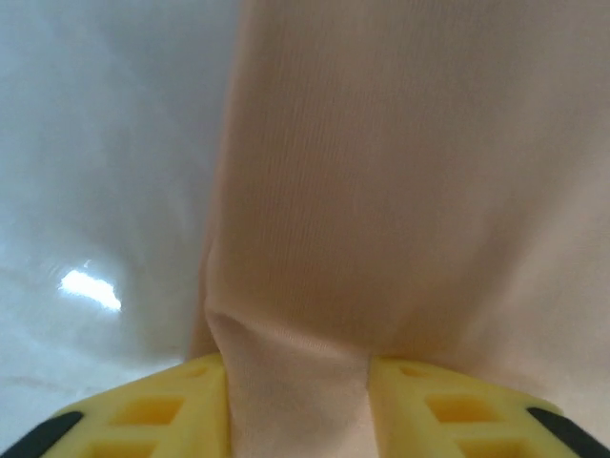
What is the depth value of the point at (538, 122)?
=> ~83 mm
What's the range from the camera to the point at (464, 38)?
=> ~75 mm
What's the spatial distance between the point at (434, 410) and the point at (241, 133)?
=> ~66 mm
